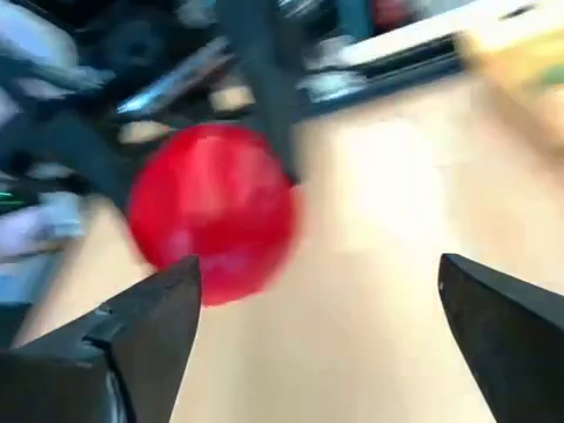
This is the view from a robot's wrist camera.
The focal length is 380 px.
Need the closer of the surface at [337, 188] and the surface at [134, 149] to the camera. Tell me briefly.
Looks like the surface at [134, 149].
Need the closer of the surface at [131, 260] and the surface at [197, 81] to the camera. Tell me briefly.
Looks like the surface at [197, 81].
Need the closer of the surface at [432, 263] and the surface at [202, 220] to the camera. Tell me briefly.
Looks like the surface at [202, 220].
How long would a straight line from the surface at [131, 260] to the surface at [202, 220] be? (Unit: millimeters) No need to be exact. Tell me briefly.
Close to 376 millimetres.
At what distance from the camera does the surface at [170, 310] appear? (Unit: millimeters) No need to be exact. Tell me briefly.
About 85 millimetres.
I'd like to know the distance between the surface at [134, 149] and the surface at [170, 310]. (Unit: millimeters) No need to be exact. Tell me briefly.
About 115 millimetres apart.
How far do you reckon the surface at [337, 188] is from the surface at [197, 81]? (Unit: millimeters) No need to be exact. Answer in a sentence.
That's roughly 264 millimetres.
